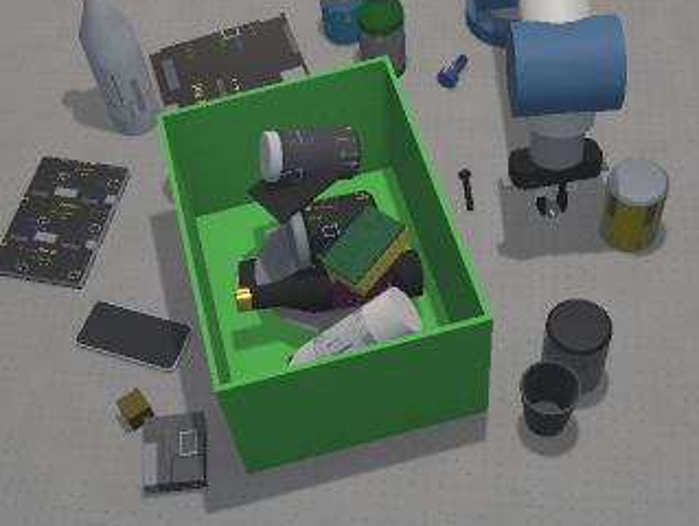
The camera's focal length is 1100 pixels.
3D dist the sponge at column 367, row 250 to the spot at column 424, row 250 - 0.23 meters.
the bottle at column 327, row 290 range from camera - 1.34 meters.
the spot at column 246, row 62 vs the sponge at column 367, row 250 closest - The sponge at column 367, row 250.
